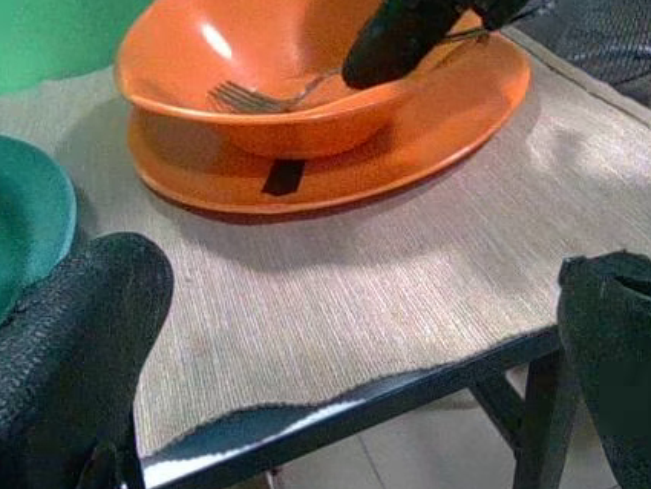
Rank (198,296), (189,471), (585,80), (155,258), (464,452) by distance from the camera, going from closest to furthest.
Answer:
(155,258) < (189,471) < (198,296) < (585,80) < (464,452)

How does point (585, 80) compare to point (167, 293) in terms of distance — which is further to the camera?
point (585, 80)

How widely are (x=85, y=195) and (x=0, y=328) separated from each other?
0.257 m

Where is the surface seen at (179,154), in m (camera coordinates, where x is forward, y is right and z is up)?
(0.307, -0.073, 0.045)

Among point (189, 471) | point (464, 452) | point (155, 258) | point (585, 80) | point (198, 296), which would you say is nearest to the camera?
point (155, 258)

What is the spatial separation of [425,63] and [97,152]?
185mm

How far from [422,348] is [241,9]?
0.782 feet

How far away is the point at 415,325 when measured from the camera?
0.227m

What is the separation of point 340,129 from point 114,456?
20.3 centimetres

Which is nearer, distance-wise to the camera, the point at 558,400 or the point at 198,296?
the point at 198,296

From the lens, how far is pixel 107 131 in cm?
35.6

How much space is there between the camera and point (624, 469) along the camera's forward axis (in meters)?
0.083

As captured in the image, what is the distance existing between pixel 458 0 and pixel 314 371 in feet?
0.480

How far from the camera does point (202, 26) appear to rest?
0.350 m

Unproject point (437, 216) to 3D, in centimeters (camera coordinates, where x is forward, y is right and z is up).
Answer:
(26.9, 4.8, 1.2)

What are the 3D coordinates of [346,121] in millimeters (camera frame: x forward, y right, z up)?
(258, 9, 51)

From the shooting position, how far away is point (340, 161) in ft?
0.987

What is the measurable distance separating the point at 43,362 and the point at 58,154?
0.310m

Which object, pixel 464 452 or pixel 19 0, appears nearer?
pixel 19 0

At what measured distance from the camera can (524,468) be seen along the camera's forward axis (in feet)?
1.466

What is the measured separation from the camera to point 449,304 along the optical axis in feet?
0.765

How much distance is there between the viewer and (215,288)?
25.1 cm

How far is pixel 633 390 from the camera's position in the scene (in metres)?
0.080
